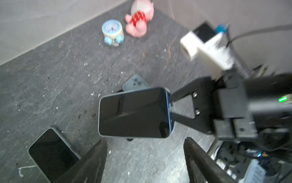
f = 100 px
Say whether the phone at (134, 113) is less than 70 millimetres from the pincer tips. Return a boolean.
false
